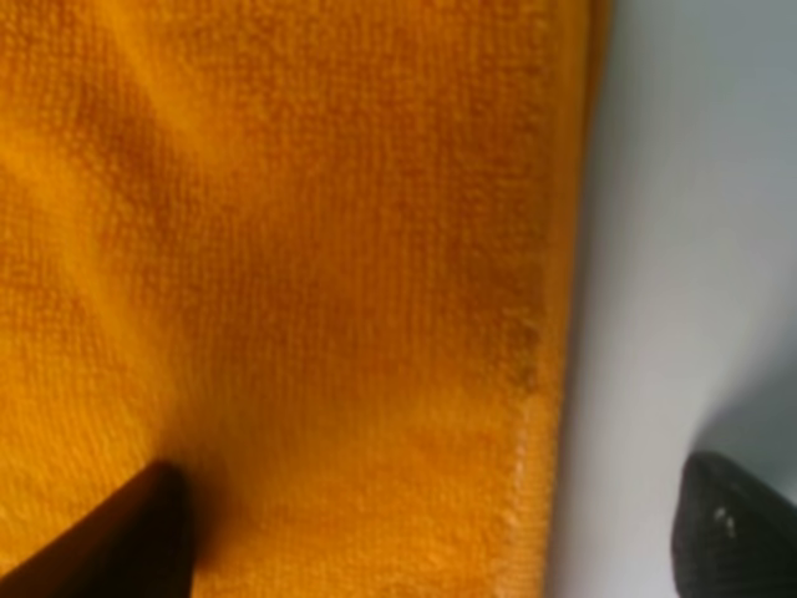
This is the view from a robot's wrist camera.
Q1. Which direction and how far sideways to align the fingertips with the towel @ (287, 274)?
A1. Left 0.8 in.

